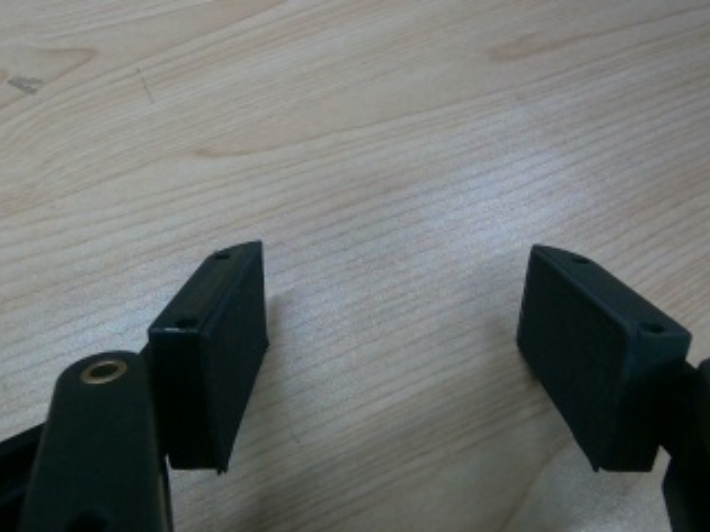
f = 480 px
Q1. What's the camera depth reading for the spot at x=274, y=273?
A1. 11.4 cm

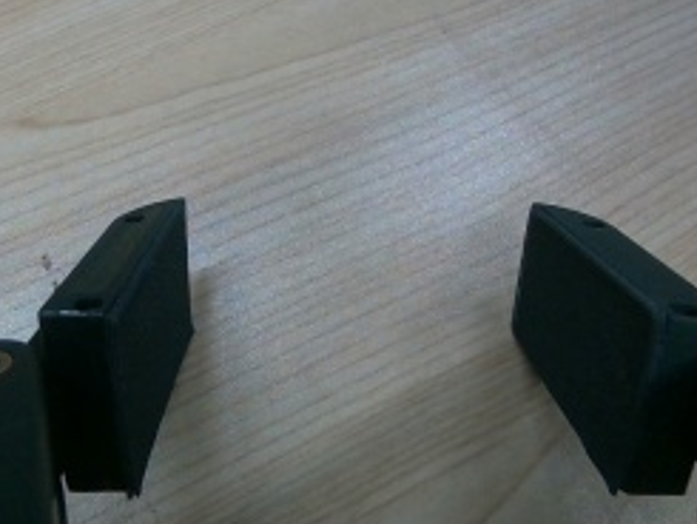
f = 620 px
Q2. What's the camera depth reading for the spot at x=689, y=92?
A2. 13.3 cm

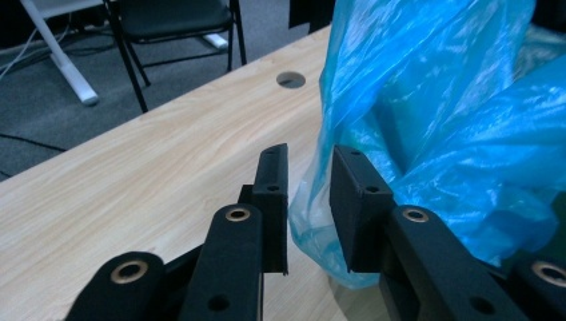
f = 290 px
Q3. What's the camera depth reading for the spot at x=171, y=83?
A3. 145.5 cm

